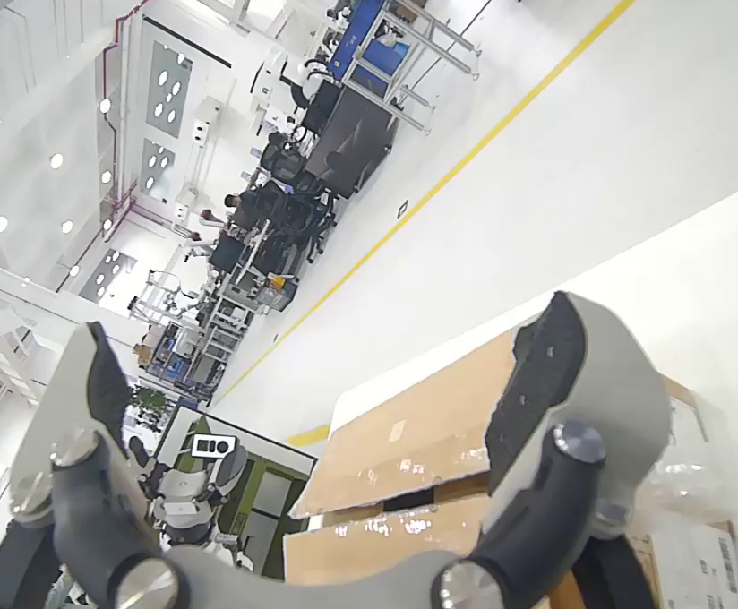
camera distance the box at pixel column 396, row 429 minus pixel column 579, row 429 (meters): 0.31
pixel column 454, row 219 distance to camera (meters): 2.30
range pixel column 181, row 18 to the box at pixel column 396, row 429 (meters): 6.07
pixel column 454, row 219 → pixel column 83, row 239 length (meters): 5.18
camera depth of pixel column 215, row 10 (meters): 4.78
